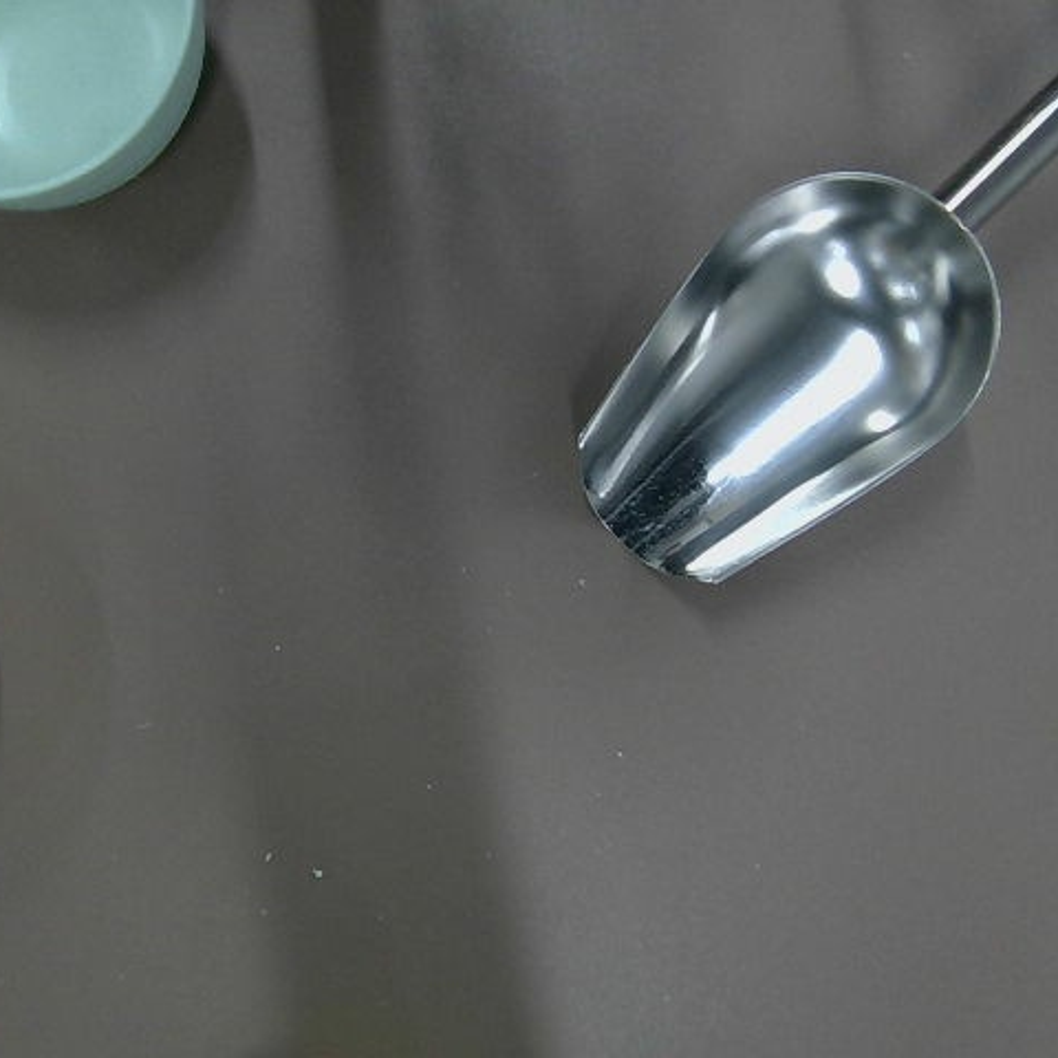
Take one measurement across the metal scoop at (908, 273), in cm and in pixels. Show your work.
Real span ≈ 8.2 cm
Opposite edges: (818, 176), (992, 363)
Apparent span = √((992 − 818)² + (363 − 176)²) = 255 px
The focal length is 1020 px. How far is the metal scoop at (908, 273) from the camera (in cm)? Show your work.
Distance = focal length × real span ÷ apparent span = 1020 × 8.2 ÷ 255 = 32.8 cm
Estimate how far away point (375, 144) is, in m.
0.384
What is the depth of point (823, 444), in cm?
34.4
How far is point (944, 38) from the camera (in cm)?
37.0
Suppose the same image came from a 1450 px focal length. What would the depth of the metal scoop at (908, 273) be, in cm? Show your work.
Distance = focal length × real span ÷ apparent span = 1450 × 8.2 ÷ 255 = 46.6 cm
